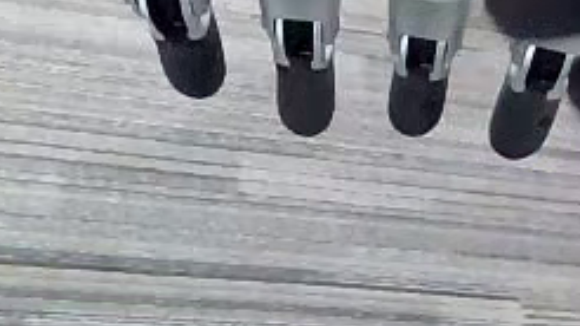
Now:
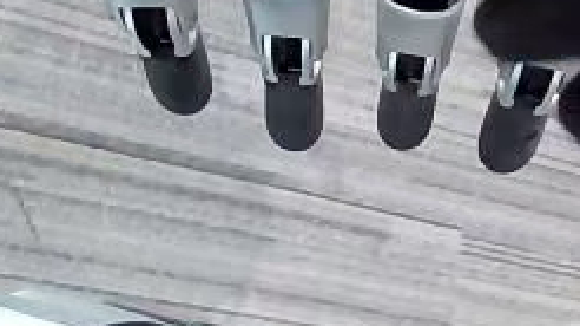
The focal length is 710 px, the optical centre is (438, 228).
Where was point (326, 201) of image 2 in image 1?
[366, 291]
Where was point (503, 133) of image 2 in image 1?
moved
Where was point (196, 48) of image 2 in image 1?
moved
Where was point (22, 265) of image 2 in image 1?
out of view
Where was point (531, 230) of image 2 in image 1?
out of view
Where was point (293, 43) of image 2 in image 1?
moved
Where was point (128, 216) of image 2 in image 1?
out of view
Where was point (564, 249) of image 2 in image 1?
out of view
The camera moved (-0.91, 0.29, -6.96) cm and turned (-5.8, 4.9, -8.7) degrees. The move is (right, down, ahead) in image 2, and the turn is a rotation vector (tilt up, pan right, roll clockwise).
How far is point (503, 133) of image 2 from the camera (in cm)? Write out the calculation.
Same point in image 1: it moved, so can't triangulate
Depth by eye ≈ 18.3 cm
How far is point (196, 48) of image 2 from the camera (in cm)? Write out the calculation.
Same point in image 1: it moved, so can't triangulate
Depth by eye ≈ 16.2 cm
